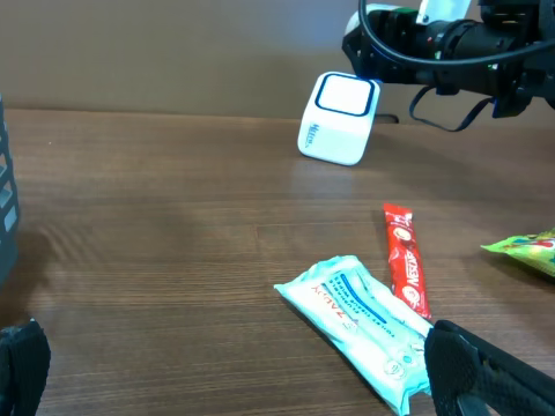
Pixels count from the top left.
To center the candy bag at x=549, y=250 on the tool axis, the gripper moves 28.6cm right and 11.4cm down.
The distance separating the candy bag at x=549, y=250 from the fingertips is 38.1cm.
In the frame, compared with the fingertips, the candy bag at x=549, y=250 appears higher.
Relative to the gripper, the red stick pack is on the right.
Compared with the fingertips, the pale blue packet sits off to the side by 9.2cm right.
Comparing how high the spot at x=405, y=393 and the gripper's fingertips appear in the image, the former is lower.
